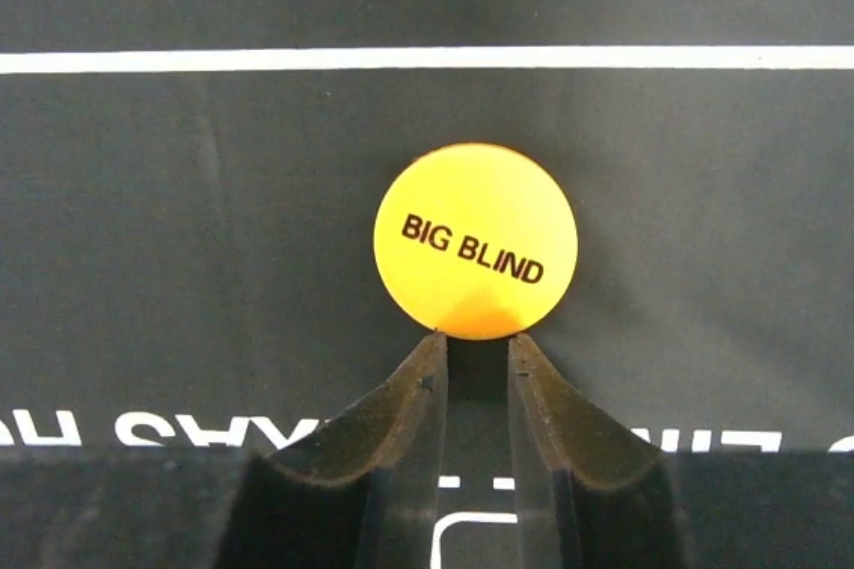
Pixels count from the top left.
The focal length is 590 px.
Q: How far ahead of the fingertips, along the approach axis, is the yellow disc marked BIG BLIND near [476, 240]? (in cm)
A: Moving straight along its axis, the tool tip reaches the level of the yellow disc marked BIG BLIND near [476, 240] after 0.9 centimeters.
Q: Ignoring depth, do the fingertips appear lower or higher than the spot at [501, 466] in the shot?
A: In the shot, the fingertips appear higher than the spot at [501, 466].
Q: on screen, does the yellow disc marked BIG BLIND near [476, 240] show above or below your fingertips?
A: The yellow disc marked BIG BLIND near [476, 240] appears above the fingertips in the camera image.
